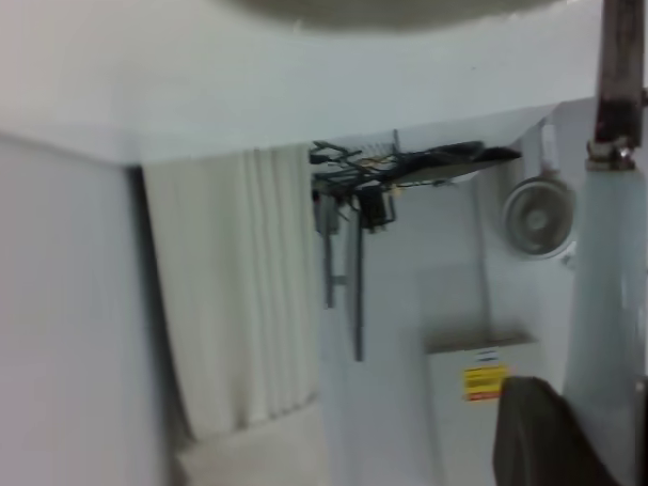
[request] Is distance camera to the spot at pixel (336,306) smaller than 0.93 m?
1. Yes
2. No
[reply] 2. No
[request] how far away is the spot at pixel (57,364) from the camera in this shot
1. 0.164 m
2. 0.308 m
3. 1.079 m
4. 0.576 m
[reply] 4. 0.576 m
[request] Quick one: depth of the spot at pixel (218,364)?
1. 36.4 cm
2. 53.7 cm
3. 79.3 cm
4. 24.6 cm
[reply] 3. 79.3 cm
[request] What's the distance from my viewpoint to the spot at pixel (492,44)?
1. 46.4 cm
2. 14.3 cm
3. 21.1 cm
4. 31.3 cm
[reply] 1. 46.4 cm
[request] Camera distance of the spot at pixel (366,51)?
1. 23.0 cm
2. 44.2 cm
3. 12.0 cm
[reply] 2. 44.2 cm
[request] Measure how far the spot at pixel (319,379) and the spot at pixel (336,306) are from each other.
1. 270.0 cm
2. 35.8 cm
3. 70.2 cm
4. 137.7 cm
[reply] 4. 137.7 cm
